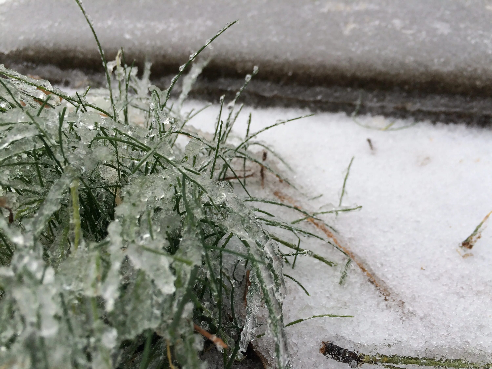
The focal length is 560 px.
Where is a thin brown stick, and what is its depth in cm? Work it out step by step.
Pixel: (347, 251)
Edges: (275, 191), (403, 306)
Size in the image = √((403 - 275)² + (306 - 191)²) = 172 px
True size ≈ 7.5 cm
Distance from the camera = focal length × true size / size in the image = 560 × 7.5 / 172 = 24.4 cm
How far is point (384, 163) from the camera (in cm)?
29.1
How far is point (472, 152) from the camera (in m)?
0.29
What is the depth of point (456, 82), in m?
0.31
